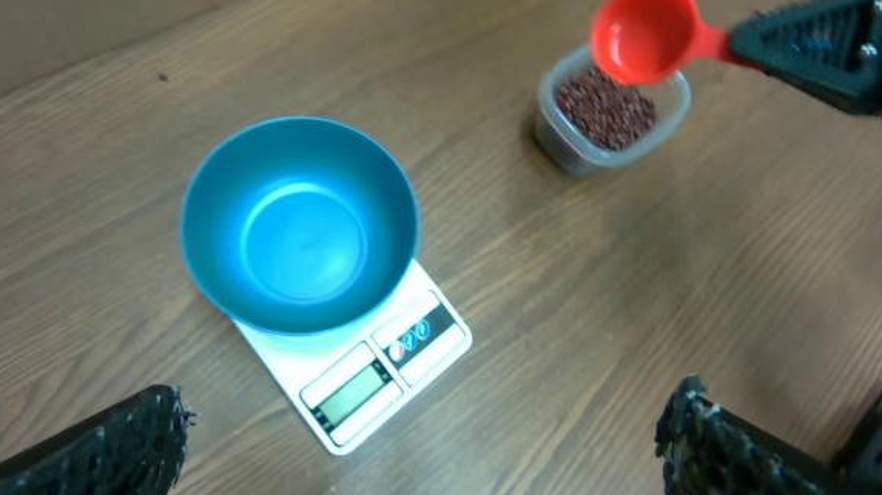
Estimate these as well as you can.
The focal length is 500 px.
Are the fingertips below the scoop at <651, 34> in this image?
Yes.
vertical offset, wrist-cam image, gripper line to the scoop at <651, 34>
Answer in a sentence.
The gripper's vertical error to the scoop at <651, 34>, expressed in its own frame, is 4.8 centimetres up.
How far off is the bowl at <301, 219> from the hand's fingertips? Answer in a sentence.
The bowl at <301, 219> sits 34.6 centimetres from the gripper's fingertips.
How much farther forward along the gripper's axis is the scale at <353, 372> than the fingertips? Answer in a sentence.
The forward distance from the fingertips along the approach axis to the scale at <353, 372> is 24.7 centimetres.
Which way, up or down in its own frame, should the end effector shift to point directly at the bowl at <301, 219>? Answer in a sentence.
For pointing at the bowl at <301, 219>, the required vertical shift in the end effector's frame is down.
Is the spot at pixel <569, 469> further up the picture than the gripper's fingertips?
No.
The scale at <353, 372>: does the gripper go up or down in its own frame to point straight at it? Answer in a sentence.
For pointing at the scale at <353, 372>, the required vertical shift in the end effector's frame is down.
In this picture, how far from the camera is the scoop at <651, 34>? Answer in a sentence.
The camera is separated from the scoop at <651, 34> by 32.2 centimetres.
